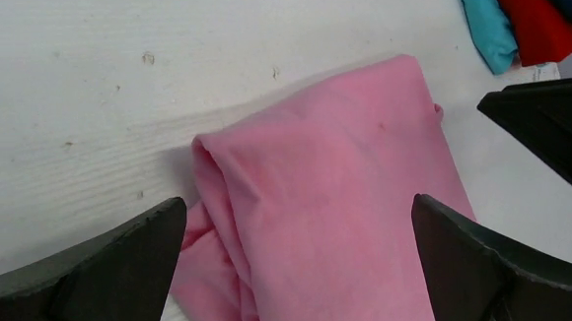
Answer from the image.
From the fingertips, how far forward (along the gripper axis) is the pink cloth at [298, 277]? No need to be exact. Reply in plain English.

1 centimeter or so.

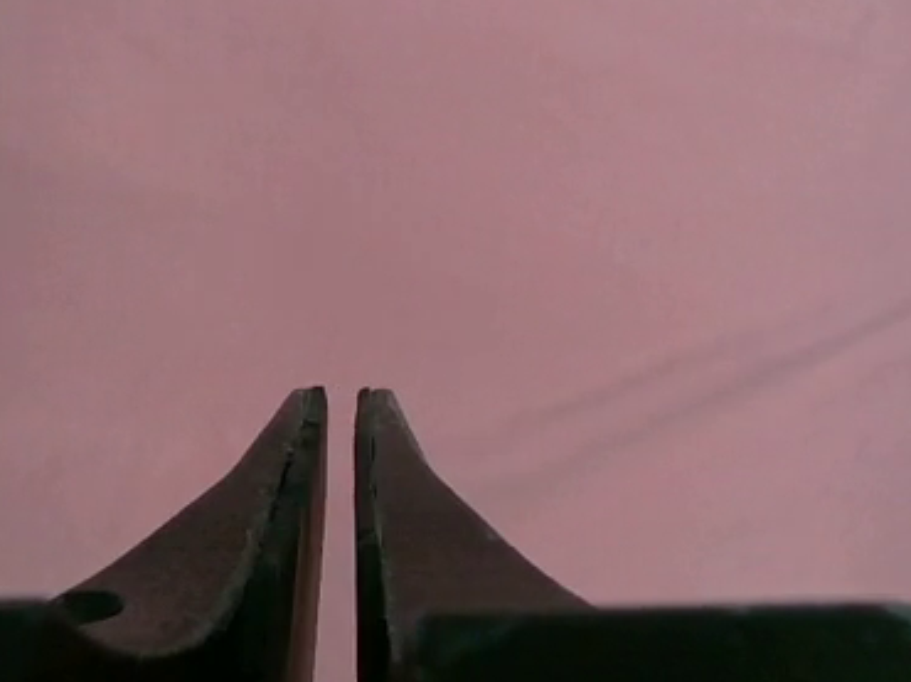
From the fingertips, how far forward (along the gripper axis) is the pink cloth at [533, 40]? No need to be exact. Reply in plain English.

22 centimeters or so.

